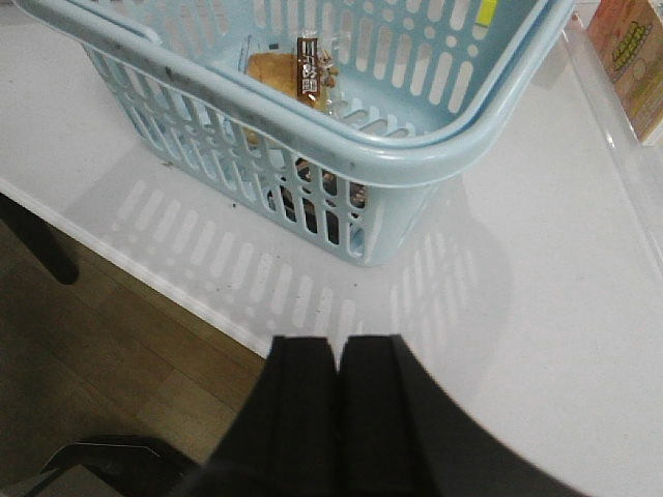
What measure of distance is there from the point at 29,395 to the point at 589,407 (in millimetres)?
1184

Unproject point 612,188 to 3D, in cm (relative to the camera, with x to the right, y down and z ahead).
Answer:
(24.9, -4.2, 45.1)

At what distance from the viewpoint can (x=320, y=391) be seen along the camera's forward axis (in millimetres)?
91

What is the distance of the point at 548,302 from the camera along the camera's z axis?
39.9 centimetres

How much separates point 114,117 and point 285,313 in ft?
0.85

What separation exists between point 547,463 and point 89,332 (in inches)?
44.72

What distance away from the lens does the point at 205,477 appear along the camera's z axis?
70mm

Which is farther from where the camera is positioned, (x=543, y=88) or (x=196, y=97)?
(x=543, y=88)

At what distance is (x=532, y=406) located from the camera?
14.21 inches

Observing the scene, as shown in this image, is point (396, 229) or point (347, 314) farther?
point (347, 314)

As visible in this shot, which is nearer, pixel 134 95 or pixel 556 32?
pixel 556 32

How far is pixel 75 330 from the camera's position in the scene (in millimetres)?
1224

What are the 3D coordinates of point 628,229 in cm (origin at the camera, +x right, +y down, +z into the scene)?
(25.1, -0.6, 43.1)

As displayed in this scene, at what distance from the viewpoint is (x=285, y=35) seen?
1.642 feet

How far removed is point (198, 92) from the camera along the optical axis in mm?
258

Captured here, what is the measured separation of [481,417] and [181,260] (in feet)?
0.84

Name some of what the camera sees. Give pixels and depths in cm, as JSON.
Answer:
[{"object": "basket", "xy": [415, 156], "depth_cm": 23.1}]

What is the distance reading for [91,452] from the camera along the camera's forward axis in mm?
1057
